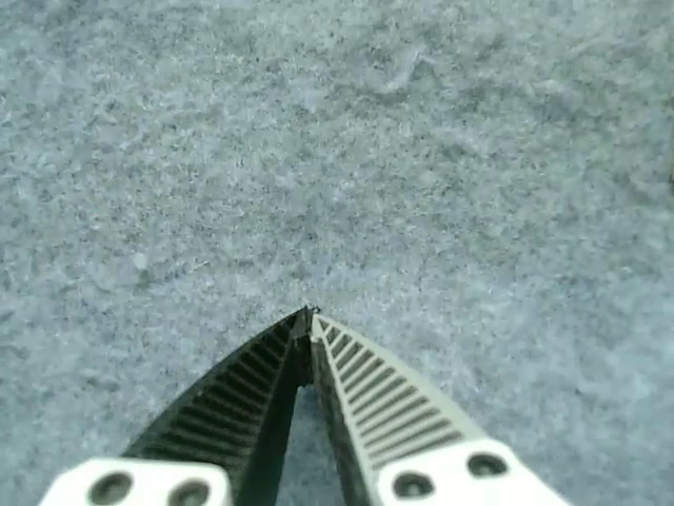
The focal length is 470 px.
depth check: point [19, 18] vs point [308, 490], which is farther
Point [19, 18]
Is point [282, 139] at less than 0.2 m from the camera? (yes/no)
Yes
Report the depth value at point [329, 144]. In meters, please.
0.135 m
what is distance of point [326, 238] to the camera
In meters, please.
0.134 m
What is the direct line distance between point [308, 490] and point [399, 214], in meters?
0.077 m
